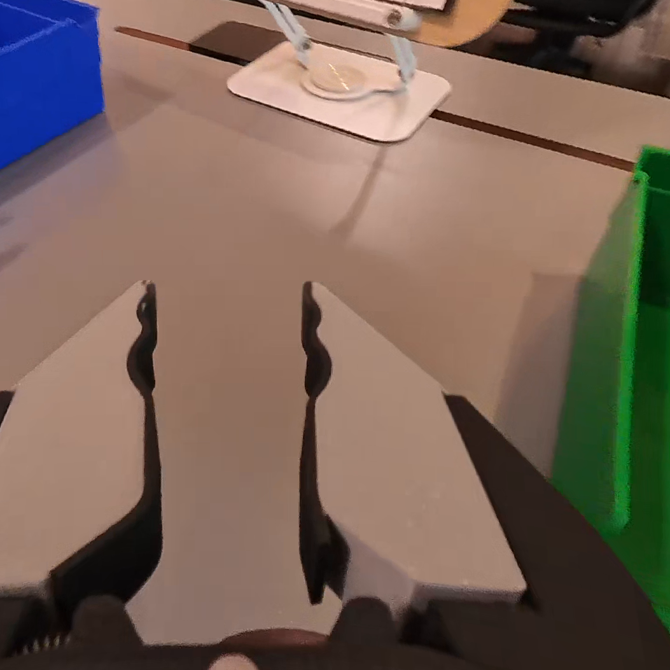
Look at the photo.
Depth comparison between the surface at (82, 126) and the surface at (390, 420): which is farther?
Options: the surface at (390, 420) | the surface at (82, 126)
the surface at (82, 126)
what's the real distance the surface at (386, 20) to the surface at (82, 126)
Options: 20.3 cm | 32.4 cm
32.4 cm
From the viewpoint of this shot, is the surface at (204, 413) under 50 cm away?
Options: No | Yes
Yes
What's the depth of the surface at (56, 245) in this frame?
Options: 267.2 cm | 39.5 cm | 74.7 cm | 141.3 cm
39.5 cm
Looking at this photo, is the surface at (30, 417) or the surface at (73, 251) farther from where the picture was taken?
Options: the surface at (73, 251) | the surface at (30, 417)
the surface at (73, 251)
Depth reading at the surface at (386, 20)?
Options: 43.8 cm | 84.1 cm | 22.8 cm | 161.4 cm
43.8 cm
Could you tell me how far apart the surface at (73, 251) and the surface at (204, 413) really are?
Options: 31.1 cm | 19.7 cm
19.7 cm
